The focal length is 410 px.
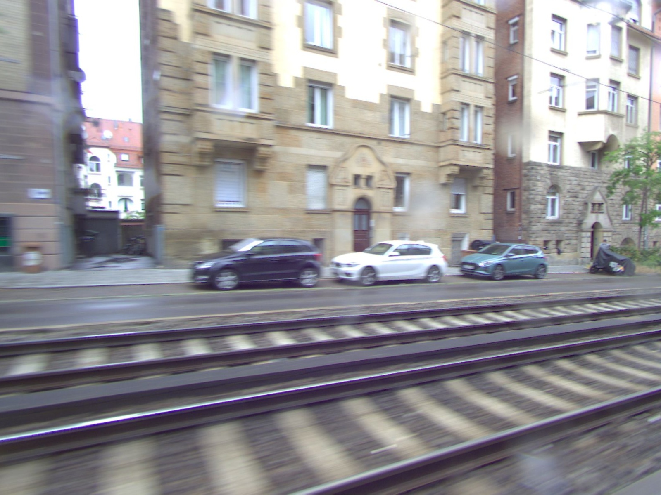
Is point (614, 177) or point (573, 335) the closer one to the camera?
point (573, 335)

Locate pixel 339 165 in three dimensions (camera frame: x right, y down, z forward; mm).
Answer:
(409, -3433, 17735)

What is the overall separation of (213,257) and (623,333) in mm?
9187

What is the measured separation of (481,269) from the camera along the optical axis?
1599cm

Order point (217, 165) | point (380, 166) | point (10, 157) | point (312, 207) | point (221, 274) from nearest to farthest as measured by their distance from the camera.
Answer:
point (221, 274)
point (10, 157)
point (217, 165)
point (312, 207)
point (380, 166)

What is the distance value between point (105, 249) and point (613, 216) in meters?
34.7

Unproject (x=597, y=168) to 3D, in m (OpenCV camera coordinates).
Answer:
(18.02, -5.16, 26.91)

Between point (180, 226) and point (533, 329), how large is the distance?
12350 mm

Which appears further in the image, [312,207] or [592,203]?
[592,203]

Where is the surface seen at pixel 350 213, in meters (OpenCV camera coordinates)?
(0.91, -1.47, 18.27)

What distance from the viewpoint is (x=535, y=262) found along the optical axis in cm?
1717

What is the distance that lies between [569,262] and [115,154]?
56.2 metres

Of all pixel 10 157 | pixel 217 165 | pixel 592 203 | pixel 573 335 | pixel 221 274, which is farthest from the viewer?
pixel 592 203

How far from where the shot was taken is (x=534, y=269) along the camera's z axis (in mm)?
17188

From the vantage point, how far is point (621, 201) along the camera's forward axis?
2384 centimetres

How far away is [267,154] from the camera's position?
15907 millimetres

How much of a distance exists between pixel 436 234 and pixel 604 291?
8.93 metres

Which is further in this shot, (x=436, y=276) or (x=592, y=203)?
(x=592, y=203)

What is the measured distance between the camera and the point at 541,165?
2407cm

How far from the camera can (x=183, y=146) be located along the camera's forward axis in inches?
584

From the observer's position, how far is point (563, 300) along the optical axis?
34.5 ft

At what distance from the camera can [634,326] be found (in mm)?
7507

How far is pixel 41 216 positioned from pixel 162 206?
353cm
